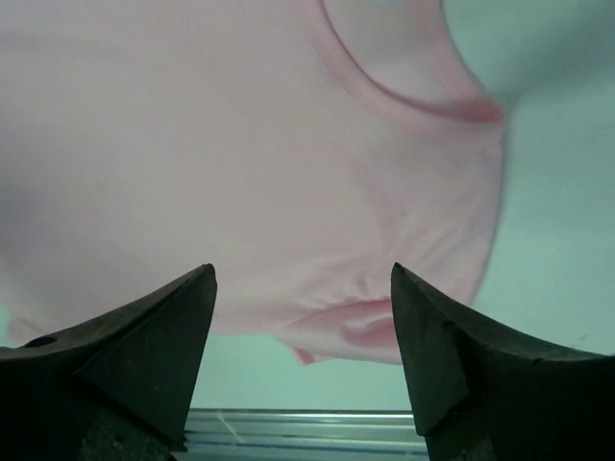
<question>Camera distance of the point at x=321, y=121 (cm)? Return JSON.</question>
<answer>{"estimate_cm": 22.8}</answer>
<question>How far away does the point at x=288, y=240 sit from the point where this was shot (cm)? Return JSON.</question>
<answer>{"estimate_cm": 28.7}</answer>
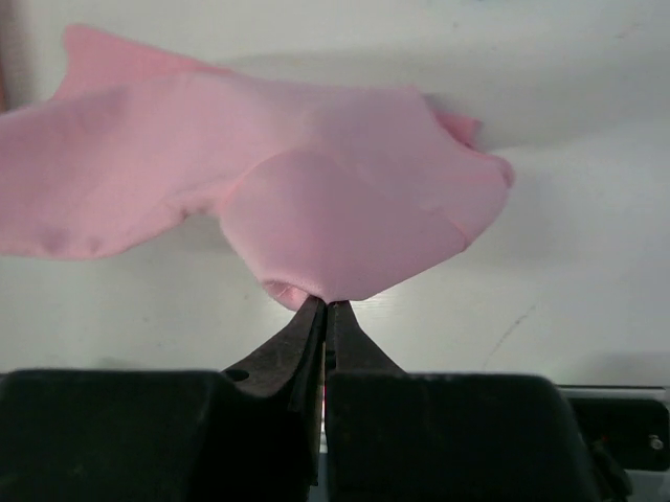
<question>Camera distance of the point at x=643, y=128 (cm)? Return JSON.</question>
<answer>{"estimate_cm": 36.7}</answer>
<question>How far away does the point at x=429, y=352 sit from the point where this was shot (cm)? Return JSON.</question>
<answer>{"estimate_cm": 45.6}</answer>
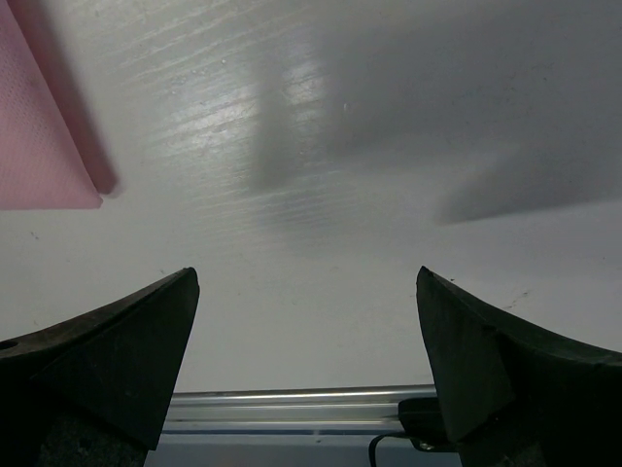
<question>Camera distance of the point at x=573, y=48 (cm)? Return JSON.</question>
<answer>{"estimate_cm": 11.3}</answer>
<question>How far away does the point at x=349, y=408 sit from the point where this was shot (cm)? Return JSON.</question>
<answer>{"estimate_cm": 29.3}</answer>
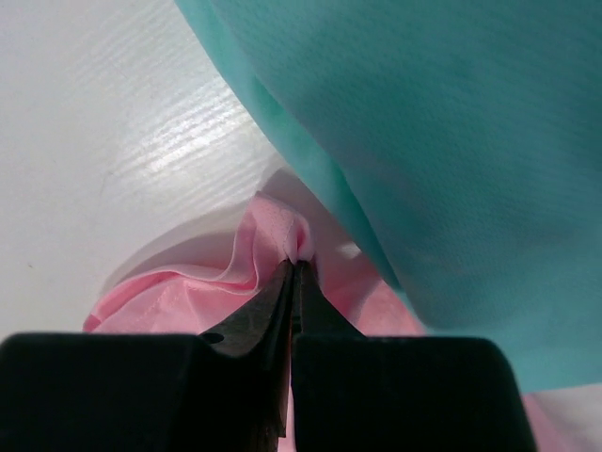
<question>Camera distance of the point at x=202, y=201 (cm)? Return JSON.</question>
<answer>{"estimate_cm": 15.1}</answer>
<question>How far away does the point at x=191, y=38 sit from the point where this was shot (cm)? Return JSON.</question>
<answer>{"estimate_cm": 12.0}</answer>
